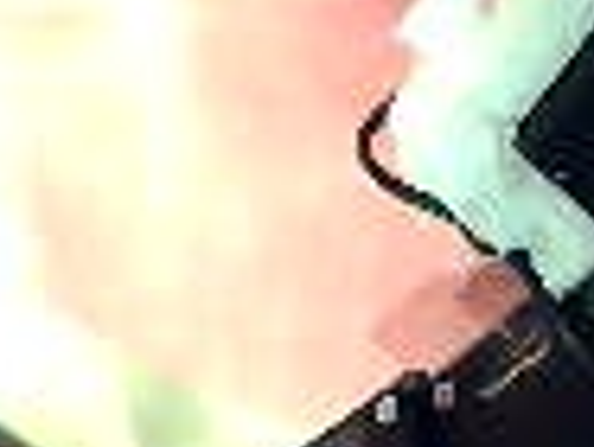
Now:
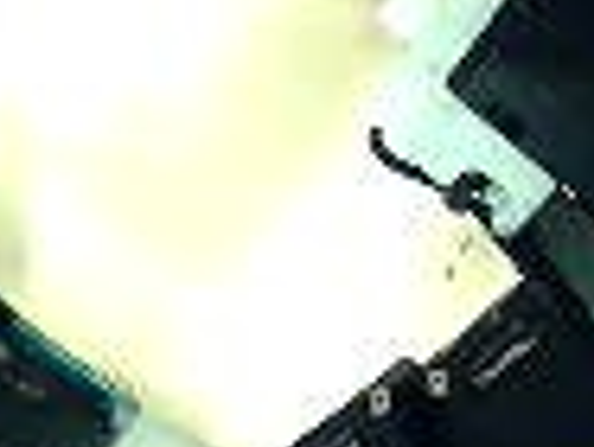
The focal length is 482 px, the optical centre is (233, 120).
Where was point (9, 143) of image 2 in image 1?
out of view
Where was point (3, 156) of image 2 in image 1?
out of view
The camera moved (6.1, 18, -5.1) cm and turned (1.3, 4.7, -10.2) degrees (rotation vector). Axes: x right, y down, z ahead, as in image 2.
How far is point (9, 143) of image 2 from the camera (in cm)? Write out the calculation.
Same point in image 1: out of view, so can't triangulate
Estimated depth ~ 29.0 cm
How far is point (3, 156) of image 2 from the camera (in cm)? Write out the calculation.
Same point in image 1: out of view, so can't triangulate
Estimated depth ~ 29.6 cm
